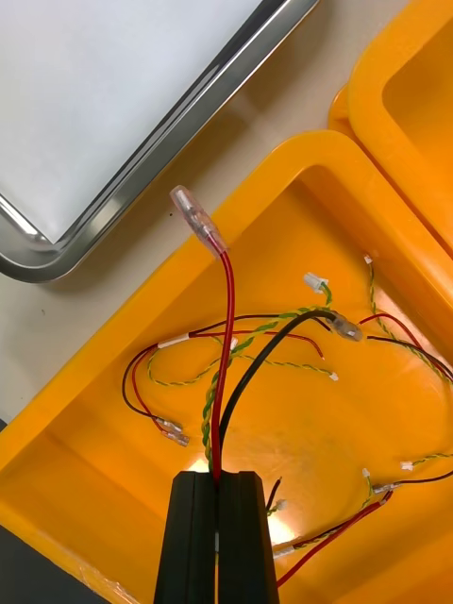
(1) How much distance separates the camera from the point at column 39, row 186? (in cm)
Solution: 23.6 centimeters
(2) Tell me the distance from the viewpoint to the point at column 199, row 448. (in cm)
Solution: 29.2 centimeters
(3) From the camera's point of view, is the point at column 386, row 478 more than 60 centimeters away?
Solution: no
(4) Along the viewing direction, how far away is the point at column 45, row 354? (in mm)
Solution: 278 millimeters
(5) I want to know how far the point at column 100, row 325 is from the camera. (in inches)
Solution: 10.5 inches
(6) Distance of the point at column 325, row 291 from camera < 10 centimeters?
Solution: no
